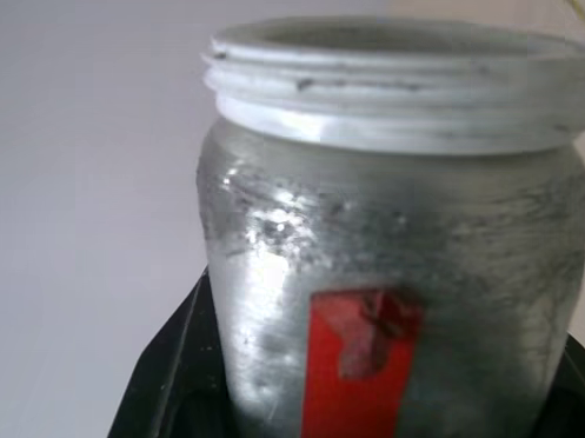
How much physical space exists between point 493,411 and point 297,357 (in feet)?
0.086

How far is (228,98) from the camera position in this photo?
0.058 metres

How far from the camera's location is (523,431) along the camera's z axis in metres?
0.061

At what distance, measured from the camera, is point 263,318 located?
5.6 centimetres

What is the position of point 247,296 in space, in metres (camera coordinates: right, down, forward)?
(-0.005, 0.009, 0.056)

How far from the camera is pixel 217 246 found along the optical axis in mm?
59

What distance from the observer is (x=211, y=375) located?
0.061m

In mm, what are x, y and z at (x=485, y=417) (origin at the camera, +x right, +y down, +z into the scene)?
(24, 25, 57)

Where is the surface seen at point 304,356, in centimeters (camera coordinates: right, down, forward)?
(0.1, 1.6, 5.5)

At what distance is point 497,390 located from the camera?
0.185 feet

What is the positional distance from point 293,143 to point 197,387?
0.033 m

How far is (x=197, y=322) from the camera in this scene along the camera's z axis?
0.068 metres

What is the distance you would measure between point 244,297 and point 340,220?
1.5cm

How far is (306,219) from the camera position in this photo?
0.053 meters

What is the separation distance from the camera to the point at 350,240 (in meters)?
0.053
